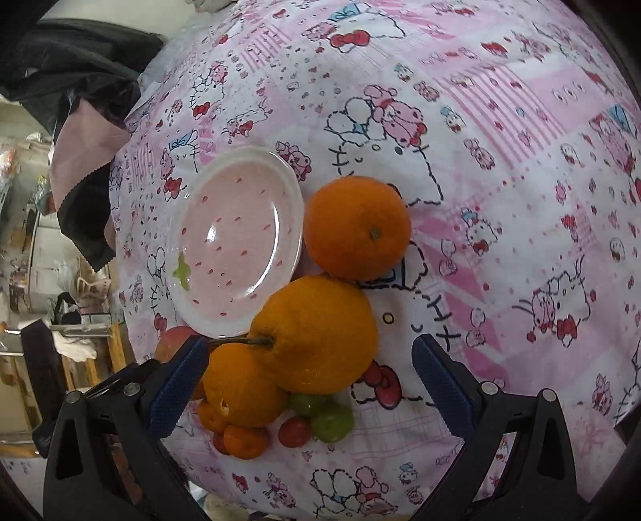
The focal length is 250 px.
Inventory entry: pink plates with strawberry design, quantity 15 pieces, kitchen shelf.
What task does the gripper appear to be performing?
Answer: Reaching for or picking up fruit
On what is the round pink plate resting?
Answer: The round pink plate is resting on a patterned cloth.
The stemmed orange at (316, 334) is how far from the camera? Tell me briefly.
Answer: 12.1 centimeters, roughly.
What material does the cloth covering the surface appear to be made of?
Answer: Printed fabric
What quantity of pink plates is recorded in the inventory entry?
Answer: The inventory entry records 15 pieces.
